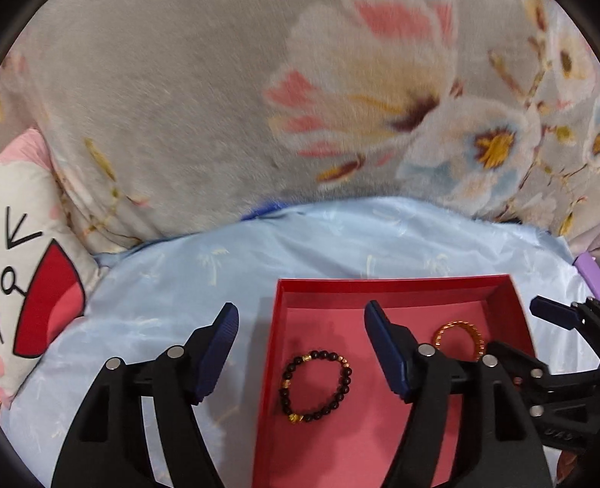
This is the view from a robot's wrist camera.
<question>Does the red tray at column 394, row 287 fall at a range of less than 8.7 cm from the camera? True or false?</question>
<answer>false</answer>
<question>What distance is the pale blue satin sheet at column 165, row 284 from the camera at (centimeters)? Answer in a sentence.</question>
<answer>The range from the camera to the pale blue satin sheet at column 165, row 284 is 24.4 cm.</answer>
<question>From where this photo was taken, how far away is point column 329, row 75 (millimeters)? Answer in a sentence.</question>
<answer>The depth of point column 329, row 75 is 157 mm.</answer>
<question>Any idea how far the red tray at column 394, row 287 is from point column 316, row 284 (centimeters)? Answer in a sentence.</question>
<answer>distance from the red tray at column 394, row 287 to point column 316, row 284 is roughly 7.0 cm</answer>
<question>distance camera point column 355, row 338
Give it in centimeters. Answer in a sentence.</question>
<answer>Point column 355, row 338 appears at a camera distance of 19.9 cm.</answer>
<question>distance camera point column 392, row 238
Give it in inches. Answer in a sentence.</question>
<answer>In this image, the depth of point column 392, row 238 is roughly 9.8 in.</answer>
